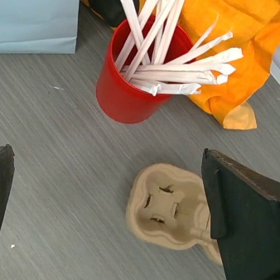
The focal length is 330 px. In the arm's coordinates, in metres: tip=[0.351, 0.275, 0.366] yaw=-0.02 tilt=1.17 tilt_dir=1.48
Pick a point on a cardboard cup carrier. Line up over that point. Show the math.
Cardboard cup carrier: at (165, 209)
Spot straight below the gripper: (72, 195)
Gap right in the picture ≈ 0.133 m
Gap up in the picture ≈ -0.019 m
Picture right, in the arm's axes = (cos(yaw), sin(yaw)) = (cos(-0.02), sin(-0.02)) = (1.000, -0.020)
Picture up, in the arm's axes = (-sin(yaw), cos(yaw)) = (0.020, 1.000)
Move = gap right × picture right + gap up × picture up = 0.133 × (1.000, -0.020) + (-0.019) × (0.020, 1.000) = (0.133, -0.022) m
New position = tip + move = (0.351, 0.275) + (0.133, -0.022) = (0.484, 0.253) m
Length of the move = √(0.133² + (-0.022)²) = 0.135 m
Lined up before moving (within 0.02 m)? 0.135 ≥ 0.02, so no
